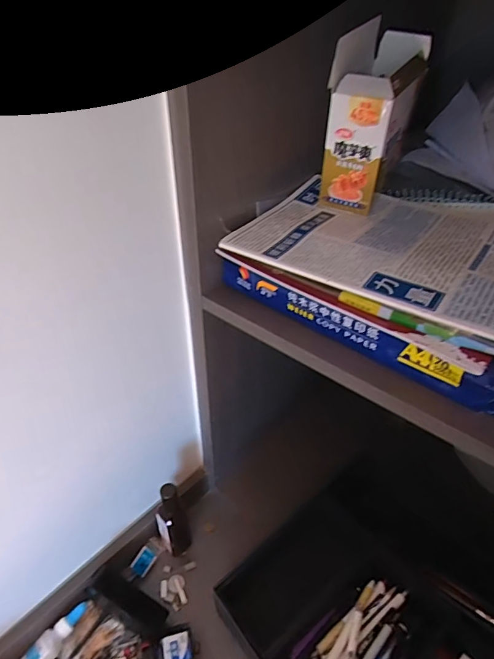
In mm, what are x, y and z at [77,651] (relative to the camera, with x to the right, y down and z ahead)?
(-208, 394, 528)

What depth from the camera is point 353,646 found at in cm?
49.1

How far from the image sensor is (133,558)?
24.14 inches

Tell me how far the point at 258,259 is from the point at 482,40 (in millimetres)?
534

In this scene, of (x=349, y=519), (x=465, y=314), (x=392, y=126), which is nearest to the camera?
(x=465, y=314)

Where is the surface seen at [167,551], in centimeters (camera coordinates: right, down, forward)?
(-11.8, 32.7, 63.7)

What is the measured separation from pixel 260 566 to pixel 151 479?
0.197m

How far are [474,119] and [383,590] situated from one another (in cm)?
61.9

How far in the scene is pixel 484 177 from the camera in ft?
1.770

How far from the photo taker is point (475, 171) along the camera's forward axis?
55.7 cm

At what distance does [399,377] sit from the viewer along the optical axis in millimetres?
391

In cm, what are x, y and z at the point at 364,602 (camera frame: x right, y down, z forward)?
(14.5, 33.7, 53.2)

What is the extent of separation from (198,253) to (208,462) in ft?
1.226

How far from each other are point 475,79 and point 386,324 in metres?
0.511

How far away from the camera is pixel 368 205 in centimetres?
48.5

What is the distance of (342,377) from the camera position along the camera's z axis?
399 millimetres

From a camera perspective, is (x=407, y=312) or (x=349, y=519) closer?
(x=407, y=312)

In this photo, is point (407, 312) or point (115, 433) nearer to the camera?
point (407, 312)

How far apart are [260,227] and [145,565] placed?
501mm

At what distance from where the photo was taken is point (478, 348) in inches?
13.33

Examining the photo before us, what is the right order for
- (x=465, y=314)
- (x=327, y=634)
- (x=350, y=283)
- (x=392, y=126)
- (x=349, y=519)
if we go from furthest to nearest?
1. (x=349, y=519)
2. (x=327, y=634)
3. (x=392, y=126)
4. (x=350, y=283)
5. (x=465, y=314)

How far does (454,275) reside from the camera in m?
0.384

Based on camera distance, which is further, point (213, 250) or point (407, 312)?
point (213, 250)
